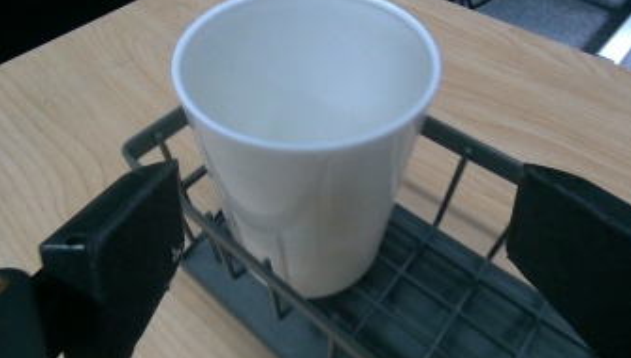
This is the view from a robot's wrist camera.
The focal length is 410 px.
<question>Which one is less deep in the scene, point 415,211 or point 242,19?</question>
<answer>Point 242,19 is closer.</answer>
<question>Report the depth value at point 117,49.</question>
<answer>Roughly 36.1cm from the viewpoint.</answer>
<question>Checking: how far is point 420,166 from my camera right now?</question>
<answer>Roughly 27.9cm.</answer>
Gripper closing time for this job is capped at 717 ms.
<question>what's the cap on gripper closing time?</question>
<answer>The gripper closing time is capped at 717 ms.</answer>
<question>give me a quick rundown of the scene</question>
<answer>A plain white cup stands upright in a dark wire basket on a light wood-grain table. Two black gripper fingers reach in from the left and right edges. The rest of the basket that's in view looks empty.</answer>
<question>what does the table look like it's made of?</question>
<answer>It looks like light wood or a wood-grain laminate.</answer>
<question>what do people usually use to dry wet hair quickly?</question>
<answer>A hair dryer</answer>
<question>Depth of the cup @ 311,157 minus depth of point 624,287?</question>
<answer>By about 2.7cm.</answer>
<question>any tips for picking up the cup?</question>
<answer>Grip it gently by the sides and lift straight up so it clears the basket rails without getting squashed.</answer>
